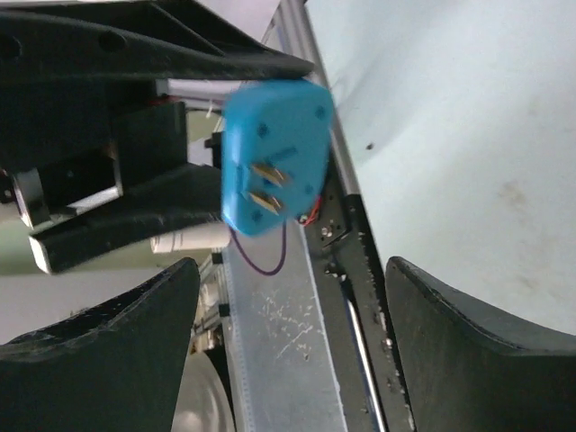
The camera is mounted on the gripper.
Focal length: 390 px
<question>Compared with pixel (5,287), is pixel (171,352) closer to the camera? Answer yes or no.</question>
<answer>Yes.</answer>
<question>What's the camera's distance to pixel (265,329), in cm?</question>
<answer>Roughly 69.7 cm.</answer>
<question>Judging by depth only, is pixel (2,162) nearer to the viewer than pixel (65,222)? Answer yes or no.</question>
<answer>Yes.</answer>
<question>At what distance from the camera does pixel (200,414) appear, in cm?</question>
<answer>Roughly 98.0 cm.</answer>
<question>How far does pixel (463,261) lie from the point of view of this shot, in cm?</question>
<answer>Roughly 33.1 cm.</answer>
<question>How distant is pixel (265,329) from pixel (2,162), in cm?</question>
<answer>Roughly 59.4 cm.</answer>
